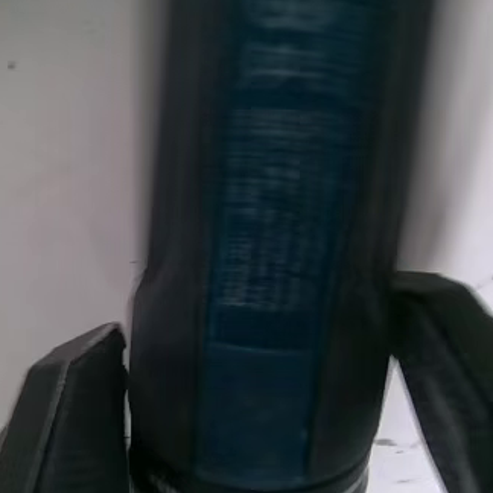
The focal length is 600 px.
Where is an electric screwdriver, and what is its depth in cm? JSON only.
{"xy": [298, 12], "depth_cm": 6.9}
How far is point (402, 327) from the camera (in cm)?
9.0
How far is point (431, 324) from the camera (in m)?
0.080
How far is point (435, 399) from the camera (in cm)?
8.0
